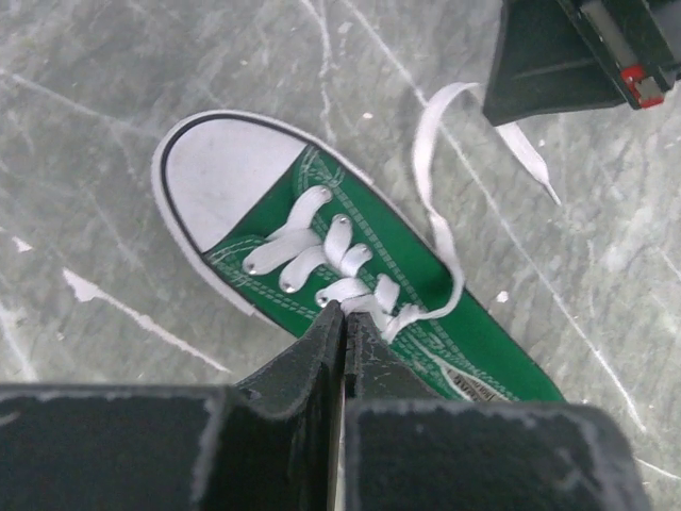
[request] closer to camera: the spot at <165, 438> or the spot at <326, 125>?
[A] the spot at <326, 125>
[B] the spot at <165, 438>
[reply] B
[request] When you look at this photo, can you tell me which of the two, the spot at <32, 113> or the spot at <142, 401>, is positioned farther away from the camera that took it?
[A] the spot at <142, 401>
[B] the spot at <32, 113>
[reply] B
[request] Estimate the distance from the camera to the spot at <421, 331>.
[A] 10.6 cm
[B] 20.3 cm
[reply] B
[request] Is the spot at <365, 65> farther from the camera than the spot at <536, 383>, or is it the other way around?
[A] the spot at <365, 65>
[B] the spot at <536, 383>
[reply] A
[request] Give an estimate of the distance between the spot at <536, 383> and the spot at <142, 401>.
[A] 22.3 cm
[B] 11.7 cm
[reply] A
